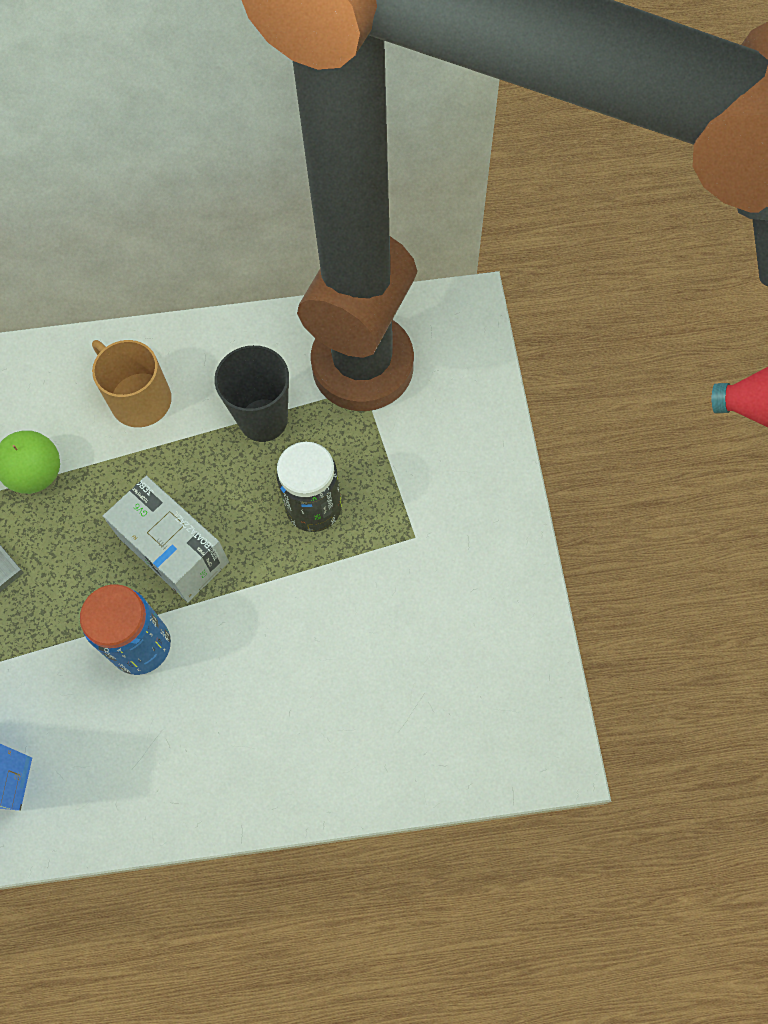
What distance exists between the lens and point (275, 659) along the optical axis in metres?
1.190

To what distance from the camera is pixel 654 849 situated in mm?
1923

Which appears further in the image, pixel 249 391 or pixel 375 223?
pixel 249 391

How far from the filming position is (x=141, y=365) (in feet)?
4.304

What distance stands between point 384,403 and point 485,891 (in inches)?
41.73

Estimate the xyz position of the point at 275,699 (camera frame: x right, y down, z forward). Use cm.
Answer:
(-12.6, 21.7, 117.2)

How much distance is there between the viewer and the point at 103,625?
107.1 cm

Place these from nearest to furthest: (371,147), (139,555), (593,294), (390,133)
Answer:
(371,147) → (139,555) → (390,133) → (593,294)

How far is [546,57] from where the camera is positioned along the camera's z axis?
2.506 ft

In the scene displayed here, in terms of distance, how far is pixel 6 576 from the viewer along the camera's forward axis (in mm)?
1229

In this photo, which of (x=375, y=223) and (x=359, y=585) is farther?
(x=359, y=585)

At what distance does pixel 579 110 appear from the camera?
259.5 centimetres

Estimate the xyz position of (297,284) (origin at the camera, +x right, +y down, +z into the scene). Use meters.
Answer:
(-0.138, -0.363, 1.614)

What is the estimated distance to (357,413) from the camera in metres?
1.308

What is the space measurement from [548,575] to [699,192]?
1.641m

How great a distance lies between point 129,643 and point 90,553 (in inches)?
8.09

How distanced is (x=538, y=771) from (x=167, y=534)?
0.501 metres

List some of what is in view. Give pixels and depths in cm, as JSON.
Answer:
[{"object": "cup", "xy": [255, 388], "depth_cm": 129.0}]
